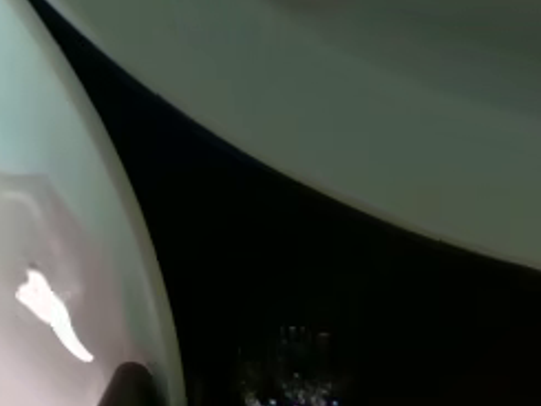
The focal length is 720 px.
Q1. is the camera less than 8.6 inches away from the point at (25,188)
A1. Yes.

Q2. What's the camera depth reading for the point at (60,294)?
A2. 4.1 inches.

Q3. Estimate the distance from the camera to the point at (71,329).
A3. 4.1 inches.

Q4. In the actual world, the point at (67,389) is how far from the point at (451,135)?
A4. 2.6 inches.

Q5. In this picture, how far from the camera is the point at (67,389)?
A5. 4.2 inches.

